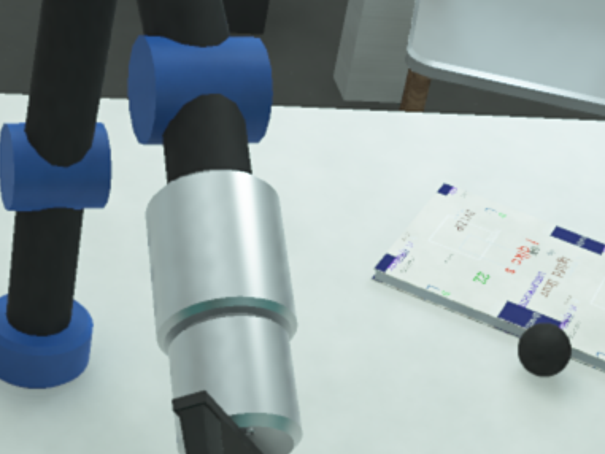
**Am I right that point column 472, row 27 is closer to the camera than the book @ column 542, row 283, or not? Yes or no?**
No

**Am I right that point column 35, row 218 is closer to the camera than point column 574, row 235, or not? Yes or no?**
Yes

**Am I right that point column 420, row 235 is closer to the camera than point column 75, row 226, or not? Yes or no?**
No

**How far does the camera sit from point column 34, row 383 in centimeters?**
Roughly 107.8 cm.

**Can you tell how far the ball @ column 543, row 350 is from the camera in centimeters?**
About 116.2 cm.

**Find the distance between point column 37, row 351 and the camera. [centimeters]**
Its depth is about 106.6 cm.

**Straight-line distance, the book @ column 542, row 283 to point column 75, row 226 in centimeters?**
My estimate is 40.6 cm.

